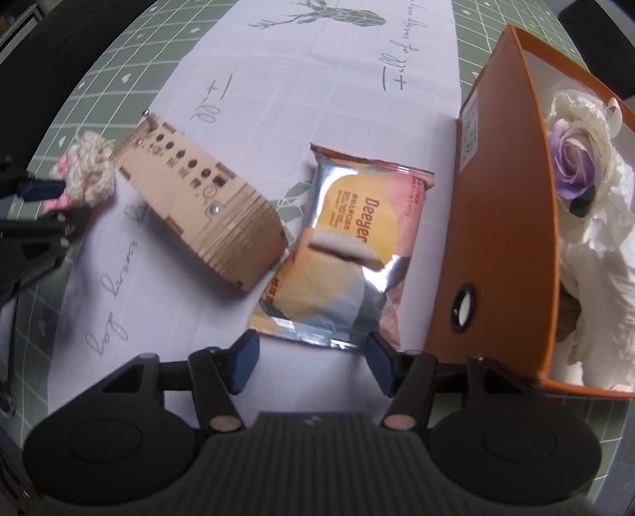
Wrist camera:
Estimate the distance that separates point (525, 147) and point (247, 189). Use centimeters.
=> 13.1 centimeters
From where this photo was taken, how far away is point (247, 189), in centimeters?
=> 12.9 centimeters
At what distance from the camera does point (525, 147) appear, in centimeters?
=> 10.3 centimeters
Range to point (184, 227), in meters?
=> 0.126 meters
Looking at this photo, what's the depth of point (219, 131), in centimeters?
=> 22.3 centimeters
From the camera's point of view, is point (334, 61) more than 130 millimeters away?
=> yes
